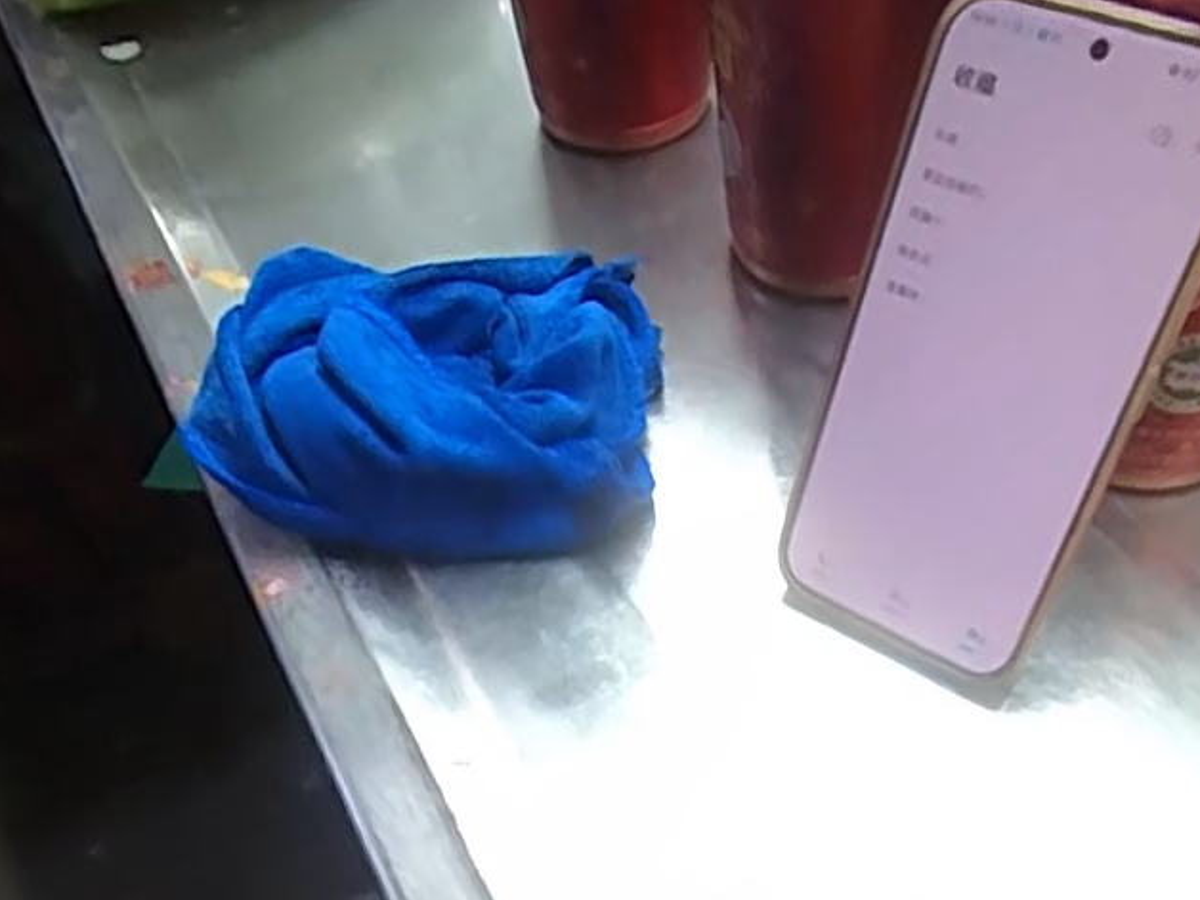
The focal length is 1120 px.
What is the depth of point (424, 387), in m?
0.33
